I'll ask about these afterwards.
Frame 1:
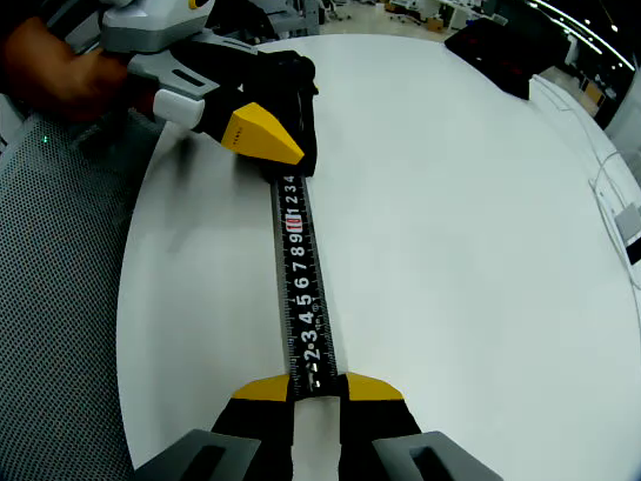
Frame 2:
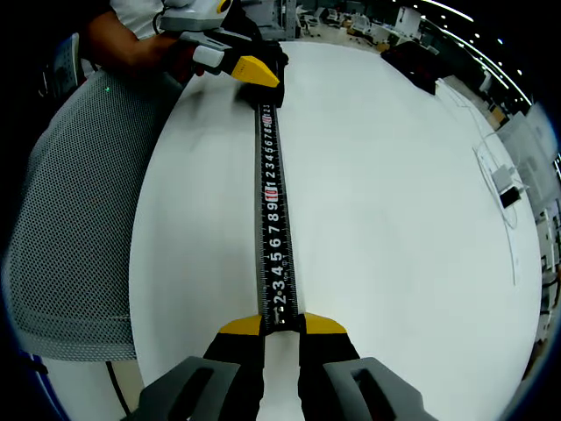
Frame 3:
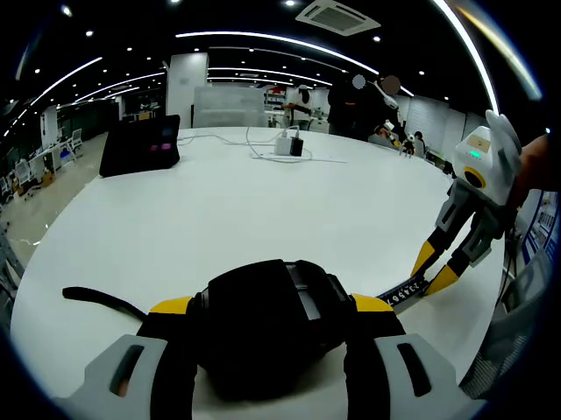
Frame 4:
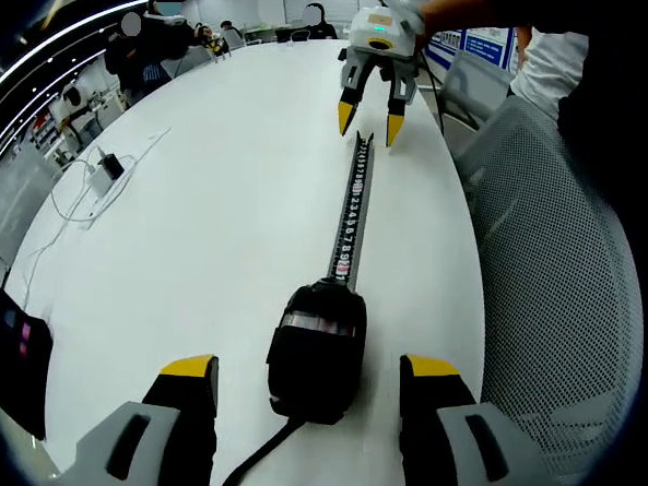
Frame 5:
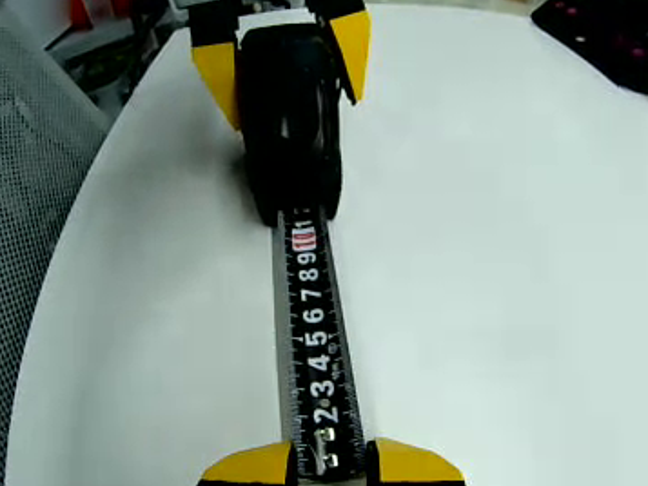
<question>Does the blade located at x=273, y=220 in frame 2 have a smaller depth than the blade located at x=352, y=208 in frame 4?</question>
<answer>Yep</answer>
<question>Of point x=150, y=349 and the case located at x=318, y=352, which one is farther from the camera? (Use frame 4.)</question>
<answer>Point x=150, y=349</answer>
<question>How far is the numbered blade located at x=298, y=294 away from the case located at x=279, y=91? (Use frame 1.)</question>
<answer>13.7 cm</answer>
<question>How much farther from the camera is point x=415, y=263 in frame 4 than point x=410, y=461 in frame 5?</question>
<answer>12.3 cm</answer>
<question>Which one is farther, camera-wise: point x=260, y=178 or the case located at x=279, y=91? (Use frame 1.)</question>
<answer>Point x=260, y=178</answer>
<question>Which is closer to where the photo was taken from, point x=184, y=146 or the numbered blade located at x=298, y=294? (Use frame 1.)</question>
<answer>The numbered blade located at x=298, y=294</answer>
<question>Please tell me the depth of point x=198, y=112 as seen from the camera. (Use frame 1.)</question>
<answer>11.9 cm</answer>
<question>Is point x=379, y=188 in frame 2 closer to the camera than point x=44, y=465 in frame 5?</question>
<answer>Nope</answer>
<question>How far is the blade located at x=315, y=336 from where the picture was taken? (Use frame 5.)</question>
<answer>14.3 cm</answer>
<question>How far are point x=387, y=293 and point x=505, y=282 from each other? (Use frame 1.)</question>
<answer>9.2 cm</answer>
